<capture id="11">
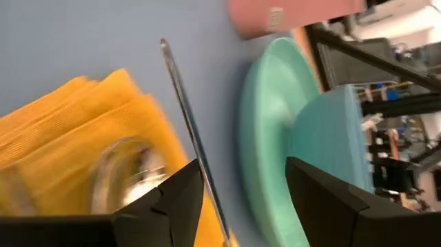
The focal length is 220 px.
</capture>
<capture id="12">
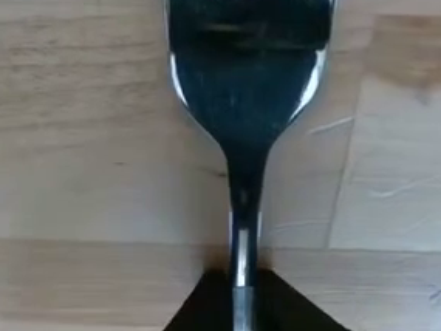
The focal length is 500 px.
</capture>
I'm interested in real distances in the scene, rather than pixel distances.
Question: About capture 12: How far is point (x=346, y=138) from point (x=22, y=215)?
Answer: The distance is about 6.5 centimeters.

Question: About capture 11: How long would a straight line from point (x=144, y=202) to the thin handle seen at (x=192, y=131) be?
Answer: Looks like 9.7 centimeters.

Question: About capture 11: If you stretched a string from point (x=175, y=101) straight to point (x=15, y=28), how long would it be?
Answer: Close to 8.4 centimeters.

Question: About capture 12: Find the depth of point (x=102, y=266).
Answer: It's about 10.5 centimeters away.

